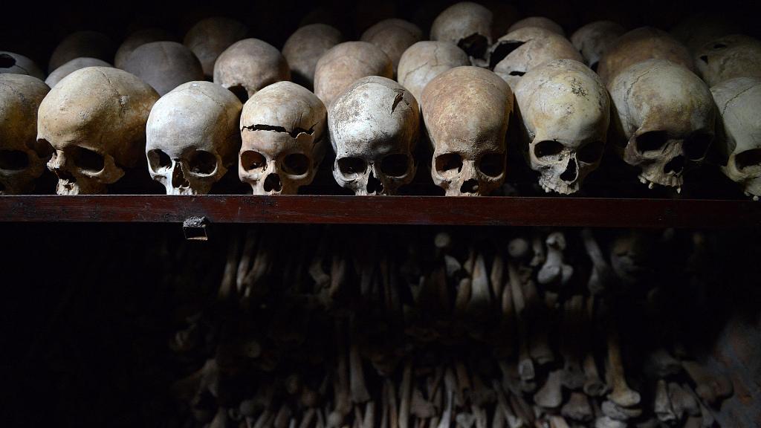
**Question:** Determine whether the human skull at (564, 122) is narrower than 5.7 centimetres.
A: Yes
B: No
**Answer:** B: No

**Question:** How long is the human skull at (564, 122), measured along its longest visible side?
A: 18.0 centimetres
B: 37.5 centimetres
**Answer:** A: 18.0 centimetres

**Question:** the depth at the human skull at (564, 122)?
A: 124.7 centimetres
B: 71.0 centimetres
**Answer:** B: 71.0 centimetres

